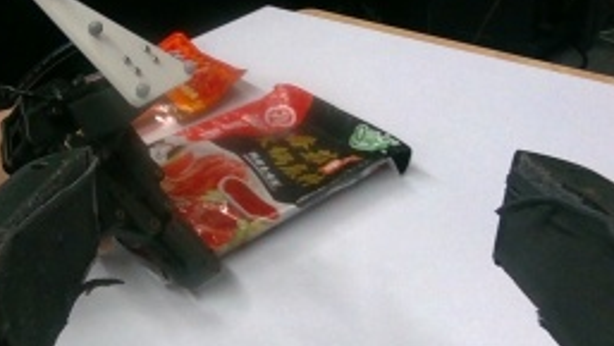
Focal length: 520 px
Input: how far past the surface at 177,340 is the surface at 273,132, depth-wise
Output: 12.7 cm
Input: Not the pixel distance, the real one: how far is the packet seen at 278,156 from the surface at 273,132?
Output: 4.1 cm
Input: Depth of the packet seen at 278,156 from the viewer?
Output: 38.4 cm
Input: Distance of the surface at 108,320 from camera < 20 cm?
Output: no
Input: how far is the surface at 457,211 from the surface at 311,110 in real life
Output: 14.3 cm
